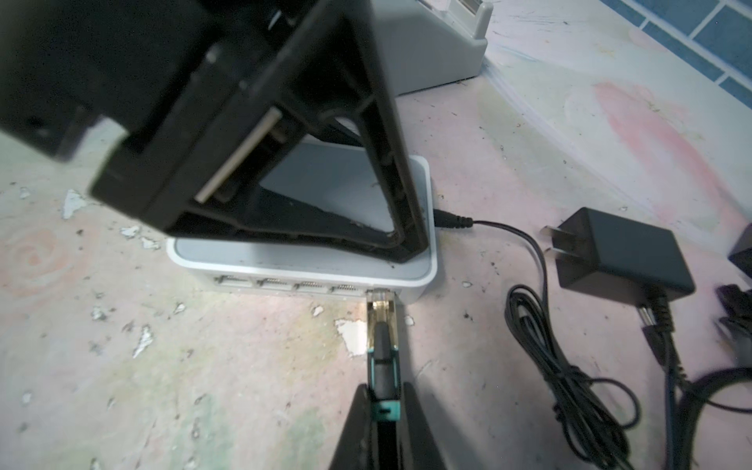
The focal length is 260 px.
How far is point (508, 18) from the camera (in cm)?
30.3
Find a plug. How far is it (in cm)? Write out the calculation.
Pixel: (620, 260)
Edge pixels: (609, 298), (629, 220)
Size in pixels = sqrt((629 - 609)^2 + (298 - 220)^2) = 81 px
True size ≈ 3.9 cm
Distance = focal length * true size / size in pixels = 260 * 3.9 / 81 = 12.5 cm
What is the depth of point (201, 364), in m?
0.101
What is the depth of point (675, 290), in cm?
12.3
